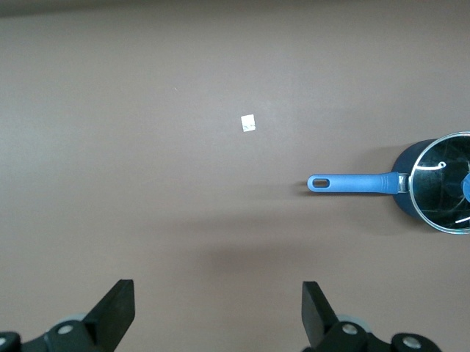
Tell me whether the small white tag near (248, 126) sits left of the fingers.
No
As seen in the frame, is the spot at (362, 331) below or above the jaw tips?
Below
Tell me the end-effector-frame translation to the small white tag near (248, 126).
3.2 cm right, 13.1 cm up and 41.2 cm forward
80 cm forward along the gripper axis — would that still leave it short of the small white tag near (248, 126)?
No
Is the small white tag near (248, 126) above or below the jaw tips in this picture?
Above
